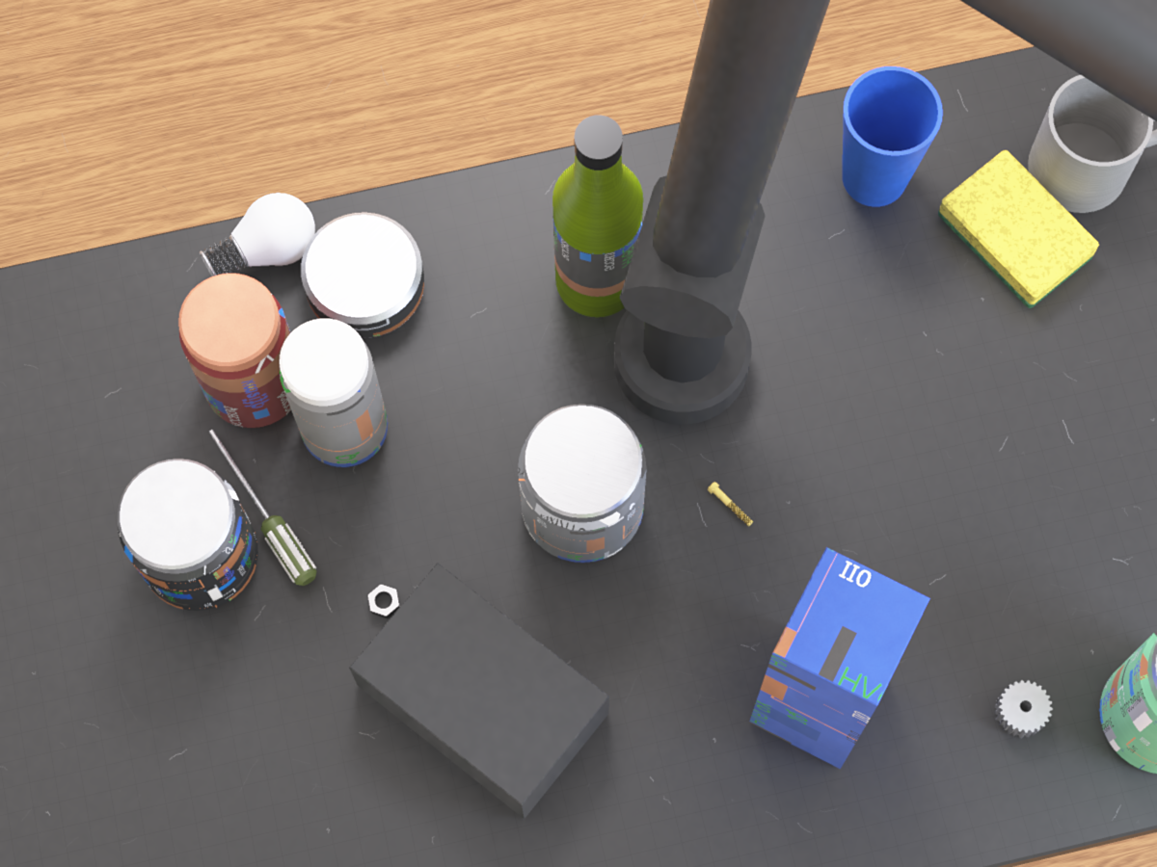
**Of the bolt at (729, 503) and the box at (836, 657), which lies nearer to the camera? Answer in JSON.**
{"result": "box"}

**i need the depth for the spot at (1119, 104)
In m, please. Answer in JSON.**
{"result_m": 1.63}

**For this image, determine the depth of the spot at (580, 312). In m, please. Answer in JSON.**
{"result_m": 1.63}

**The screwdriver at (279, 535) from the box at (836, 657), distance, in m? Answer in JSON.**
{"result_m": 0.42}

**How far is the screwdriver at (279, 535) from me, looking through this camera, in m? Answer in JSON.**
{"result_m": 1.56}

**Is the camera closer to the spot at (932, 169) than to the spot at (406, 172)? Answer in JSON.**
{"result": true}

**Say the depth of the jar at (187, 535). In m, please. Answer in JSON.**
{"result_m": 1.47}

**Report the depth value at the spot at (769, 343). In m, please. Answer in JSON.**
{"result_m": 1.62}

